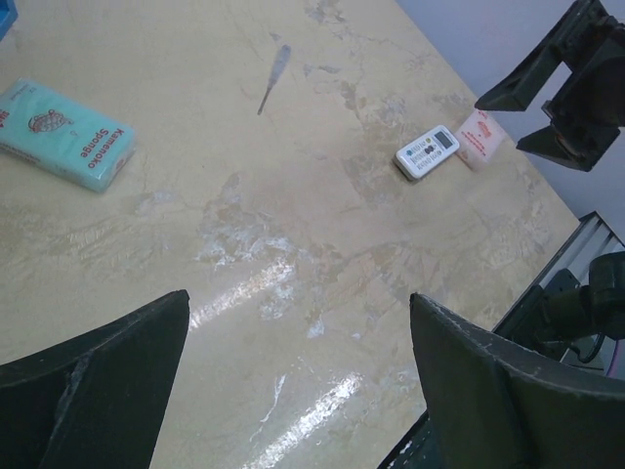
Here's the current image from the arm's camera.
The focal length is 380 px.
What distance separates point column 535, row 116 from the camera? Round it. 69 centimeters
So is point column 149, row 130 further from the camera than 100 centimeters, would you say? no
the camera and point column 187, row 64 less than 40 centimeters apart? no
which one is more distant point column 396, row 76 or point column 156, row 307 point column 396, row 76
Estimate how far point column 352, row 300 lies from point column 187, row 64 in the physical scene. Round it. 36 centimeters
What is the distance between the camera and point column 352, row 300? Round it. 43 centimeters
